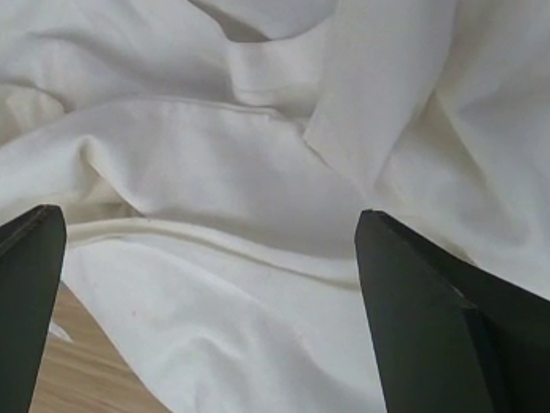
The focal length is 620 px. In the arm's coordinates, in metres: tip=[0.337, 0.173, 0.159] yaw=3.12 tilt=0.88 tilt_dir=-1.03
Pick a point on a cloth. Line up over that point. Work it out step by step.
Cloth: at (139, 21)
Spot straight below the gripper: (353, 159)
Gap right in the picture ≈ -0.128 m
Gap up in the picture ≈ 0.052 m
Picture right, in the arm's axes = (cos(yaw), sin(yaw)) = (cos(3.12), sin(3.12)) = (-1.000, 0.022)
Picture up, in the arm's axes = (-sin(yaw), cos(yaw)) = (-0.022, -1.000)
Move = gap right × picture right + gap up × picture up = -0.128 × (-1.000, 0.022) + 0.052 × (-0.022, -1.000) = (0.127, -0.055) m
New position = tip + move = (0.337, 0.173) + (0.127, -0.055) = (0.464, 0.118) m
Length of the move = √(0.127² + (-0.055)²) = 0.138 m
Lined up before moving (within 0.02 m)? 0.138 ≥ 0.02, so no
